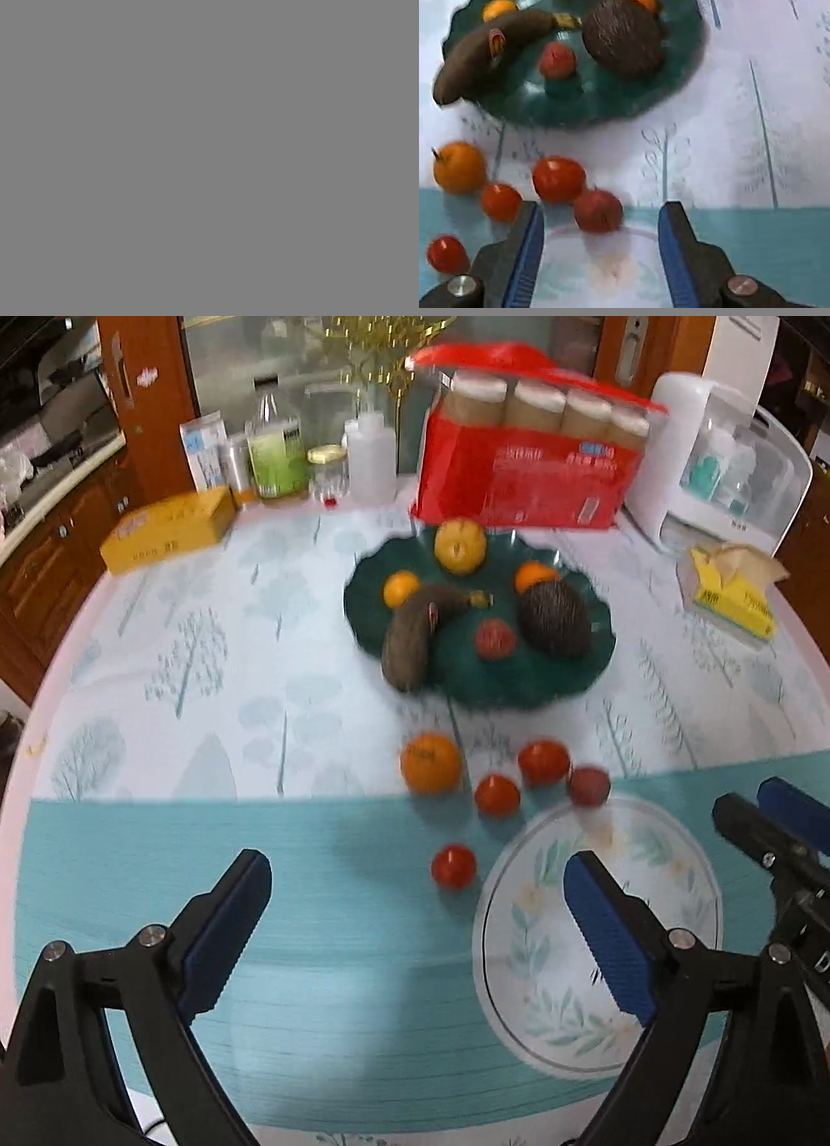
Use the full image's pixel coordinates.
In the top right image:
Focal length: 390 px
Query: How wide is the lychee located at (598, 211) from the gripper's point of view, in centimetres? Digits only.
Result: 3.2
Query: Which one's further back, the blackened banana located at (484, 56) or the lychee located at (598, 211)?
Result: blackened banana
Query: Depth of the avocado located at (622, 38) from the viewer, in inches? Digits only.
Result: 11.3
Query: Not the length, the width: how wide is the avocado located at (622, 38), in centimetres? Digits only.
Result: 6.8
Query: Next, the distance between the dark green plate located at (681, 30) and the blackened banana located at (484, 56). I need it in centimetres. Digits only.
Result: 16.8
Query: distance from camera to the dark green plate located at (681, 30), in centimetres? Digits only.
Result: 32.8
